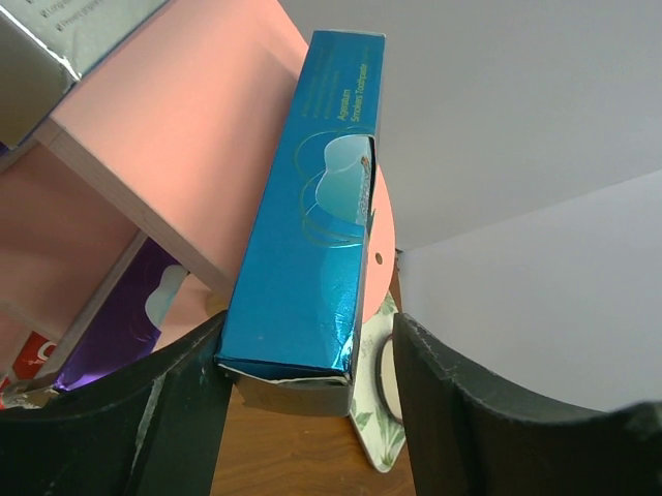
<question>For this image, determine the depth of the surface at 227,376. I need it in inches.</question>
<answer>It's about 5.2in away.</answer>
<question>How far off is the surface at 408,320 from the surface at 181,75? I need it in inches.</question>
<answer>About 5.4in.</answer>
<question>How distant is the surface at 533,70 from the surface at 605,421? I need it in inches.</question>
<answer>About 25.7in, straight-line.</answer>
<question>What's the range from the camera to the surface at 181,75? I need it in inches.</question>
<answer>Depth: 6.7in.</answer>
<question>What distance separates the surface at 246,85 from the camera? I need it in inches.</question>
<answer>The depth is 8.1in.</answer>
